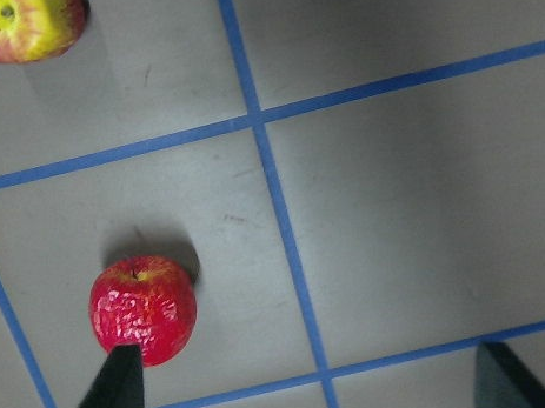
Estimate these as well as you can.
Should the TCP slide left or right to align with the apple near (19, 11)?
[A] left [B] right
A
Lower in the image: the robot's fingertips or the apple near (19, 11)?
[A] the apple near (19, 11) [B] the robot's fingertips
B
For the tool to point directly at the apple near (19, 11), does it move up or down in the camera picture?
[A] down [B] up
B
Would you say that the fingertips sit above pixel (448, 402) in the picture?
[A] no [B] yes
B
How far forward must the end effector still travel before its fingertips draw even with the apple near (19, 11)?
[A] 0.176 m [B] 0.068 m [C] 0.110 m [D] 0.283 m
A
